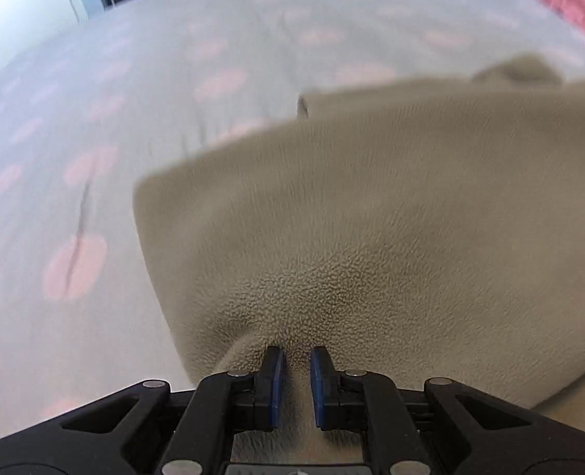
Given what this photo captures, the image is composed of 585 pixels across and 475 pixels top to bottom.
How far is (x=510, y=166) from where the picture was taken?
189mm

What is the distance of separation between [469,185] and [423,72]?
0.939 feet

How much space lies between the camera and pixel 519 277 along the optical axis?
0.16 meters

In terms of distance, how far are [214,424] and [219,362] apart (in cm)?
7.6

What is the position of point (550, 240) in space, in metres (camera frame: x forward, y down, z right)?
(0.165, -0.001, 0.129)

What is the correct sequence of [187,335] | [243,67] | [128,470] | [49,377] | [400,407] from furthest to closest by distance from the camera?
[243,67] → [49,377] → [187,335] → [400,407] → [128,470]

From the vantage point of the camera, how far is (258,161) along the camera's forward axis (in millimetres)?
192

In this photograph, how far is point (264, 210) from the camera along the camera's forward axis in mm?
170

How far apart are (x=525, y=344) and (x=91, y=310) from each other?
0.895 feet

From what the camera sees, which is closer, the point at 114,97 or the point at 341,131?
the point at 341,131

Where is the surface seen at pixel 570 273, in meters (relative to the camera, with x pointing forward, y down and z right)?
(0.155, 0.015, 0.135)

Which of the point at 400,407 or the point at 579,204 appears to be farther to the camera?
the point at 579,204

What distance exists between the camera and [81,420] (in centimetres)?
6.9

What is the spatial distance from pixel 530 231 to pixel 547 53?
1.502 ft

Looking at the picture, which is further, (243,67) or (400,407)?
(243,67)

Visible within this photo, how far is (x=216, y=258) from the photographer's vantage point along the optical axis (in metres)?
0.16

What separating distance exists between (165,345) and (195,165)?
0.11m

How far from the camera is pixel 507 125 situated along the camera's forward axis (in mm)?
199

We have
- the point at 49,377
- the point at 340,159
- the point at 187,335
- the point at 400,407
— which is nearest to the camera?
the point at 400,407

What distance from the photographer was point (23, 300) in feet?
0.89

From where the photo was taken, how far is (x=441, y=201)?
0.18 meters

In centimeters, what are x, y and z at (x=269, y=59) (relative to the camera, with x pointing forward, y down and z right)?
(47.2, -23.3, -3.0)

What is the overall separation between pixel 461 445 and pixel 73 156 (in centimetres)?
46.6
